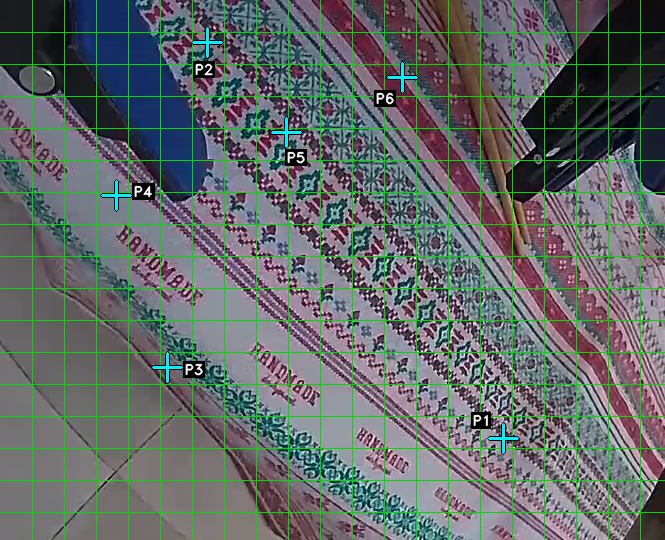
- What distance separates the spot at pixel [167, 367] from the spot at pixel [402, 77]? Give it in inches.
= 6.9
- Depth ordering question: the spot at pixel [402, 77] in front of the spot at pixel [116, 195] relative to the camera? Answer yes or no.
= no
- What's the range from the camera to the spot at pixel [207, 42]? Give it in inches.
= 7.8
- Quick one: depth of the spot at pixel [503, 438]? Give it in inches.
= 12.0
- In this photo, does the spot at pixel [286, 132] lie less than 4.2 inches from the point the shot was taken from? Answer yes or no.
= no
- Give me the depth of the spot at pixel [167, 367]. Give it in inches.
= 9.0
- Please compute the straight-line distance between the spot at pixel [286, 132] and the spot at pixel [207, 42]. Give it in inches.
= 2.0
